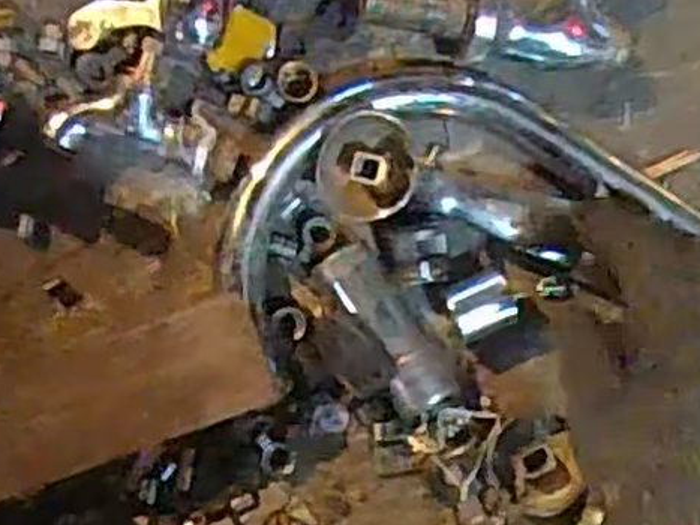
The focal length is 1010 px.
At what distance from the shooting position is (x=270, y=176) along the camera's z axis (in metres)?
0.451

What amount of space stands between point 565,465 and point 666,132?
17.3 centimetres

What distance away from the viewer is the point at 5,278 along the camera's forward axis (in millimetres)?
458

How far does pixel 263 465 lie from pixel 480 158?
0.577 feet

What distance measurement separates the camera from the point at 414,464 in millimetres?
469

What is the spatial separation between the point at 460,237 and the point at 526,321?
5.3 centimetres

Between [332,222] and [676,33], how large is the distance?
0.644ft

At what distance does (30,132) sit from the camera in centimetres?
46.0

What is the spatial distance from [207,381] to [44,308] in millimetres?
87

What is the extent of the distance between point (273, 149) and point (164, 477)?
15.7 cm

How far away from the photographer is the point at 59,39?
45.9cm

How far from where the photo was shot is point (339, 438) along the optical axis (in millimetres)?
469

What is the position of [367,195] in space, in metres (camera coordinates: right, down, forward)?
(0.008, -0.030, 0.454)

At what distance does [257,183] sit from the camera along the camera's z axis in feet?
1.477

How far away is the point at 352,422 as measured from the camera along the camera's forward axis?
0.470 metres

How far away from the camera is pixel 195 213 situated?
466mm

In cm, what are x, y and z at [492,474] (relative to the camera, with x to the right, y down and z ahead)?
(6.8, 10.1, 47.0)

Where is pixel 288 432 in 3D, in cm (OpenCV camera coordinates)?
(-2.8, 7.9, 46.4)
